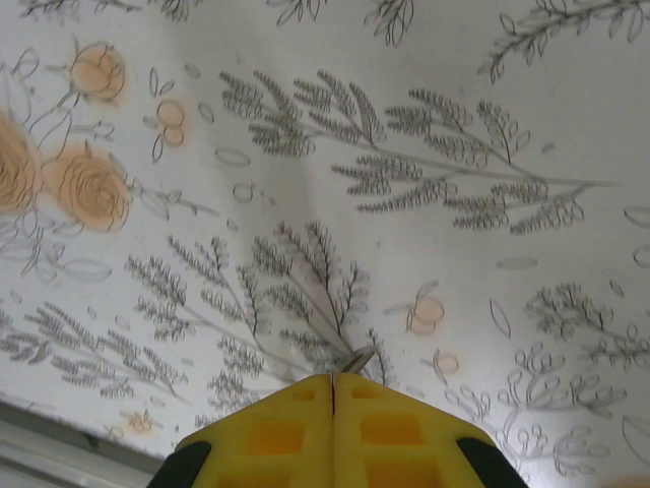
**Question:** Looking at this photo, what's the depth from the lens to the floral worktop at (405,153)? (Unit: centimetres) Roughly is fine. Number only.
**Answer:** 11

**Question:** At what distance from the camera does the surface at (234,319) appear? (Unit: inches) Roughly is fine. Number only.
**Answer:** 6

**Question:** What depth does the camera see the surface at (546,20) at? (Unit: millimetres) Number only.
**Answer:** 95

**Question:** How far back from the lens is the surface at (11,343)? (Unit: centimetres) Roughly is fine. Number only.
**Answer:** 17

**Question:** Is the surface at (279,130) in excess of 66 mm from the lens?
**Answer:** Yes.

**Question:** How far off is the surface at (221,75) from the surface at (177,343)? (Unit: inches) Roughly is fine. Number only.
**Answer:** 4

